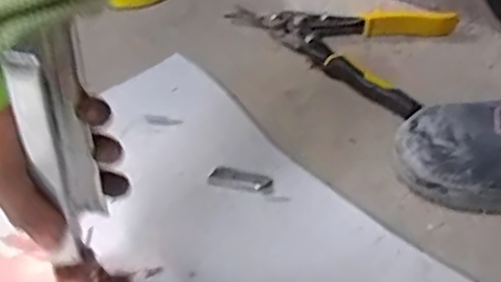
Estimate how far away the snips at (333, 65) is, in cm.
70.3
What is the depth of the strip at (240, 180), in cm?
54.9
